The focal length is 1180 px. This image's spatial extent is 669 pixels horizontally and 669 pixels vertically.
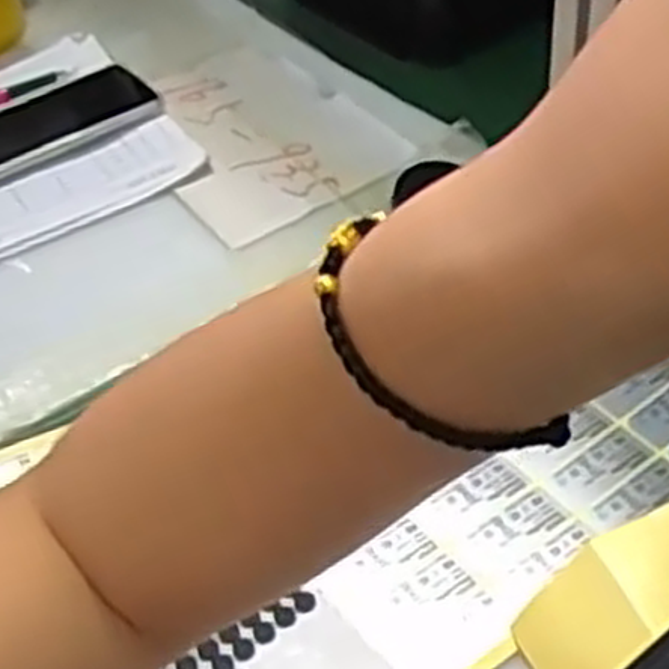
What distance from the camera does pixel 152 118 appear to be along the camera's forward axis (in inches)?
32.29

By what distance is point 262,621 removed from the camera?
20.46 inches

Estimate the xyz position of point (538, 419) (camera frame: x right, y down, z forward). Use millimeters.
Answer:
(38, 16, 220)

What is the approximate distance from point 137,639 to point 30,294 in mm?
461

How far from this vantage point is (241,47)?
0.891m

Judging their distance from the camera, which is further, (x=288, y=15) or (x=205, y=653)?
(x=288, y=15)

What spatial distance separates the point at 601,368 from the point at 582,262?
1.59 inches

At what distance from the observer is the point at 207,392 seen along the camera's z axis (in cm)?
27.5

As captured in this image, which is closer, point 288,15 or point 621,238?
point 621,238

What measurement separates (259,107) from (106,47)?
14.9 cm

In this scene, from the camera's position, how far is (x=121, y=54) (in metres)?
0.897

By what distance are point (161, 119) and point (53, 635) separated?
56.2cm

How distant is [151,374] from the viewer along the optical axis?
0.976 ft

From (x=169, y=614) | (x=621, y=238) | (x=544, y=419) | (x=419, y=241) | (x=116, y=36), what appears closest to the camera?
(x=621, y=238)

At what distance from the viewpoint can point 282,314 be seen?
24.7 centimetres

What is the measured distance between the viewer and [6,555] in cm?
31.2

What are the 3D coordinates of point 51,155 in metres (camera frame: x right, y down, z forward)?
(-0.192, -0.121, 0.802)

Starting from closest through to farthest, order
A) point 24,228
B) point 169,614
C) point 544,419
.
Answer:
point 544,419 < point 169,614 < point 24,228

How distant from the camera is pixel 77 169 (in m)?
0.805

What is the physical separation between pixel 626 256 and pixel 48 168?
0.687 m

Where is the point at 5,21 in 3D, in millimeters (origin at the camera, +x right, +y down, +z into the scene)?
(-258, -245, 925)

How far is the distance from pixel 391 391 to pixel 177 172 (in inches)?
22.49

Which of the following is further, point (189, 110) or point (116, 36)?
point (116, 36)
